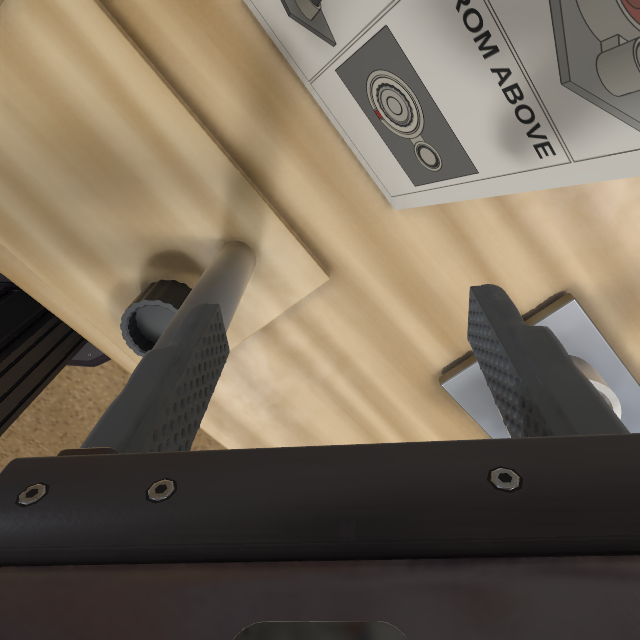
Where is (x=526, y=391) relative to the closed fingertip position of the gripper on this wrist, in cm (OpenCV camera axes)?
(3.8, 1.6, -5.8)

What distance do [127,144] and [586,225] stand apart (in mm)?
291

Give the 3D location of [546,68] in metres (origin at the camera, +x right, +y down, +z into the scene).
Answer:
(0.072, -0.080, 0.151)

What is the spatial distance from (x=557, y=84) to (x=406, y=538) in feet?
0.499

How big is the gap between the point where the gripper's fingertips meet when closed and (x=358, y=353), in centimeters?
19.8

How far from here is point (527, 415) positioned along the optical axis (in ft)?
0.346

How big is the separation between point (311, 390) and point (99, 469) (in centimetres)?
30.3

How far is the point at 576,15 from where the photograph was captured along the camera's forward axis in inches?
5.20

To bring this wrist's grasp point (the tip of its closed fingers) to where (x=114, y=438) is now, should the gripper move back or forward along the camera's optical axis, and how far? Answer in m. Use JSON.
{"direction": "back", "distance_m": 0.061}

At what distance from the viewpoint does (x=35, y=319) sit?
86.4 centimetres

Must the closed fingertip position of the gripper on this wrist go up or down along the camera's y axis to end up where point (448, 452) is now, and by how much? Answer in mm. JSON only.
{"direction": "down", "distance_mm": 20}

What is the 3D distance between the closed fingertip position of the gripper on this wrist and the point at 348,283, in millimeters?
171

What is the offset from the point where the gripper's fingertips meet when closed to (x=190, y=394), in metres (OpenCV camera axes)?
(-0.044, 0.020, -0.033)

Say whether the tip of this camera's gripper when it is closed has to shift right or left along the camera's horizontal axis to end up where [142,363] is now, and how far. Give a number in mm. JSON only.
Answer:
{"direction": "left", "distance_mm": 57}

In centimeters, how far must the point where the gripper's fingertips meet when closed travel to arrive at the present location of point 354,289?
17.3

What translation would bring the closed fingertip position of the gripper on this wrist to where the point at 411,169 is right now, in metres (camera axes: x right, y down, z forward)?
(0.040, -0.080, 0.089)

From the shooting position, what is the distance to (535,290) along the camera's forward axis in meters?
0.329

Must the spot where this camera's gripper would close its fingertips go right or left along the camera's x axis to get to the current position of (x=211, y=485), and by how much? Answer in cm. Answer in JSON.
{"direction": "left", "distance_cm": 2.5}

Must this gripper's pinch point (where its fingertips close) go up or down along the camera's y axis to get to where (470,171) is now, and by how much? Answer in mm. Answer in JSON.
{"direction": "up", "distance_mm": 68}

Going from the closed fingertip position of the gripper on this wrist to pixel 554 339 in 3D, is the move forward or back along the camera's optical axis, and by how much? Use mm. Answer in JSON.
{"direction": "back", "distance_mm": 43}
